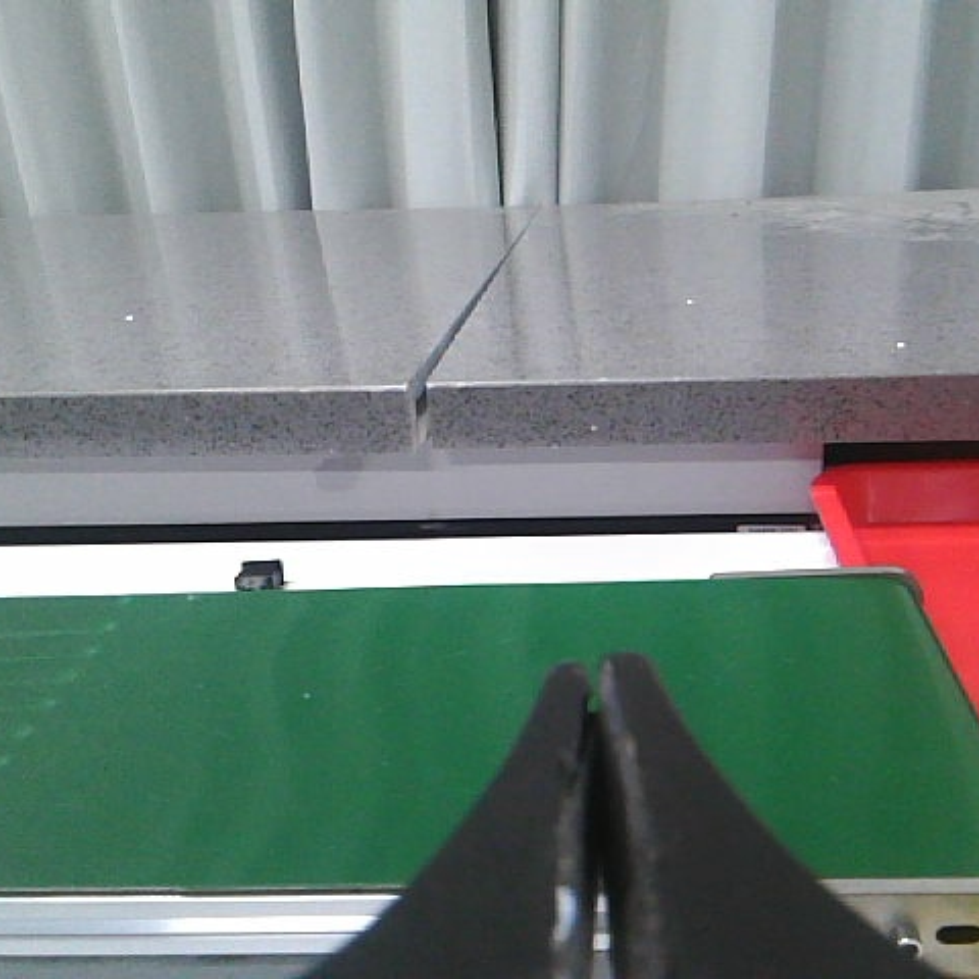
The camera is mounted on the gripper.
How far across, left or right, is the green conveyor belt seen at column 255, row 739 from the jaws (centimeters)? 10.7 cm to the left.
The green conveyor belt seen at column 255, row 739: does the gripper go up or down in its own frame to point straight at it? Down.
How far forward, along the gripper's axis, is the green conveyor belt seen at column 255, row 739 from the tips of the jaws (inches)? Approximately 6.5 in.
